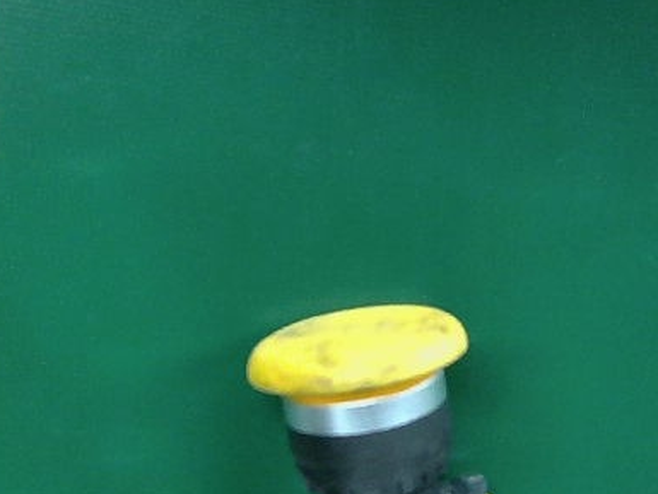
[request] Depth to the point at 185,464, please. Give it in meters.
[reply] 0.153 meters
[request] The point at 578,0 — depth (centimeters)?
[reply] 15.0 centimeters
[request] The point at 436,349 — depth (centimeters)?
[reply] 13.7 centimeters
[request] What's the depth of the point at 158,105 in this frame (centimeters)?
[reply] 14.9 centimeters
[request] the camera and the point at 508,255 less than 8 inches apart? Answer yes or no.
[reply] Yes
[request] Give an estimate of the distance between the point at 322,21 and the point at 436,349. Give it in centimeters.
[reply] 6.4 centimeters
